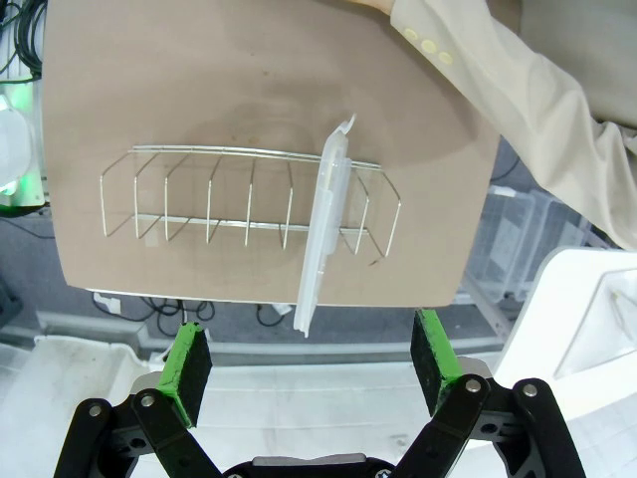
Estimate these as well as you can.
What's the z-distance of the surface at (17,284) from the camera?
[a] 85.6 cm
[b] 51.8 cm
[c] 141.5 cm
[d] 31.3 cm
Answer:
[c]
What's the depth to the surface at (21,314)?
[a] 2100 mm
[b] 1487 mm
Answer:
[b]
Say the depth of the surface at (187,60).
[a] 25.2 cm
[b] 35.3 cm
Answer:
[b]
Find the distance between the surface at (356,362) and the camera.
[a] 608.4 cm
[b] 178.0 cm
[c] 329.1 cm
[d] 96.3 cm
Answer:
[b]
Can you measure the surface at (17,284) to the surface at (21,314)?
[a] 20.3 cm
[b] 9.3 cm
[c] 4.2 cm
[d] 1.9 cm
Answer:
[a]
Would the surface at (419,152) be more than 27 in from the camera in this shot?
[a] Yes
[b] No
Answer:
[b]
